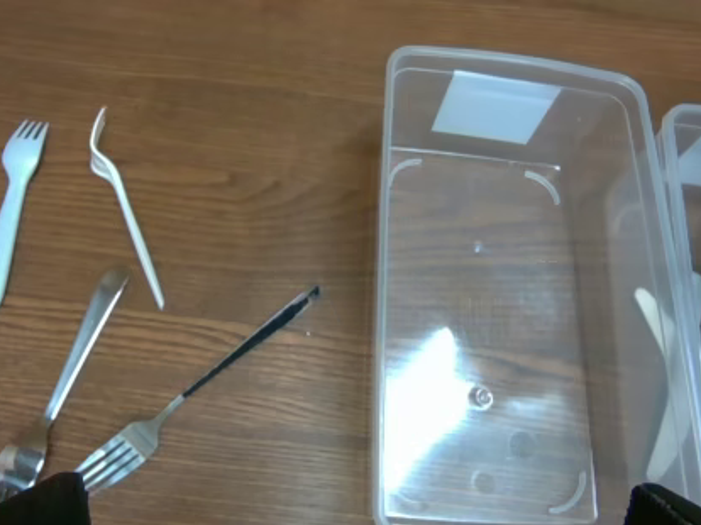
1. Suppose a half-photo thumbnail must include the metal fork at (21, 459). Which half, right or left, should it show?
Left.
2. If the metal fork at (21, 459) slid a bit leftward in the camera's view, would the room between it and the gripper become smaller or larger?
Larger.
